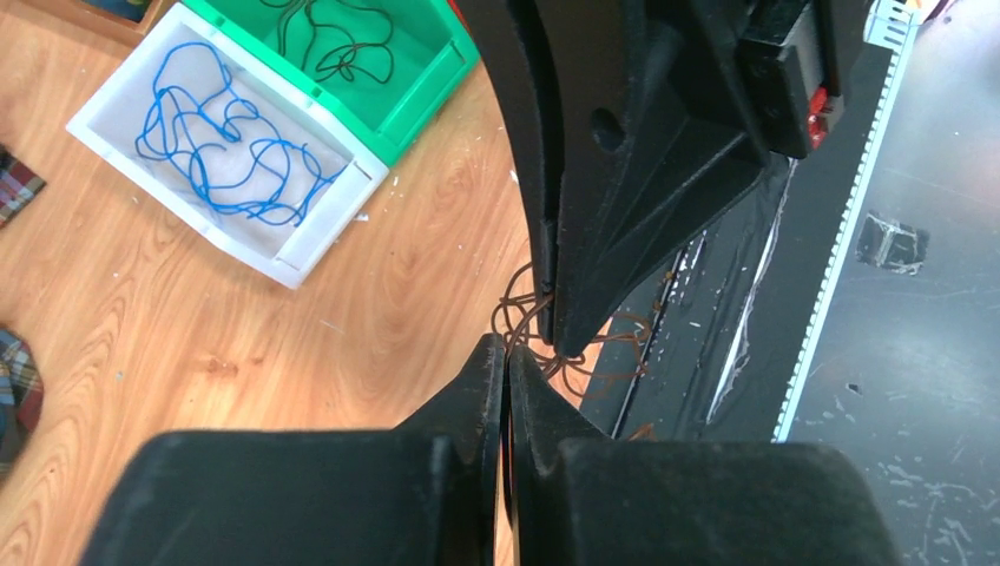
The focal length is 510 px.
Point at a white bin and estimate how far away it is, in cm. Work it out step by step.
Pixel: (282, 250)
Endpoints: (177, 214), (282, 79)
Size in pixels = sqrt((282 - 177)^2 + (214 - 79)^2) = 171 px
Actual size ≈ 11.8 cm
Distance = focal length * actual size / size in pixels = 510 * 11.8 / 171 = 35.2 cm
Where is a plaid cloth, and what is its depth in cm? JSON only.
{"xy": [30, 182], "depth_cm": 41.9}
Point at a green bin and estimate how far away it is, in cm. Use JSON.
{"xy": [376, 56], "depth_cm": 43.7}
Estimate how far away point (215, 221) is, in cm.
35.5
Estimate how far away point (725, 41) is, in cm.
9.5
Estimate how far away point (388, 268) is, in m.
0.422
